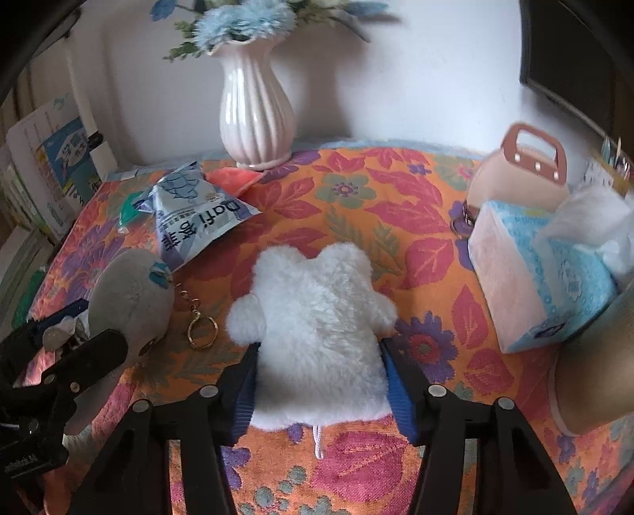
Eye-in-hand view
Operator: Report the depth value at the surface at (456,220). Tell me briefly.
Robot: Somewhere near 191 millimeters.
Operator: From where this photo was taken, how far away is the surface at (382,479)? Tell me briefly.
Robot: Looks like 84 millimeters.
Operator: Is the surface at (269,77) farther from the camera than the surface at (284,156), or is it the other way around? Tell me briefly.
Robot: The surface at (284,156).
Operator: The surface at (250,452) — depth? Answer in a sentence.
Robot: The depth is 96 millimeters.
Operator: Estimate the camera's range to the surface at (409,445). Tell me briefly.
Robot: Maybe 94 millimeters.
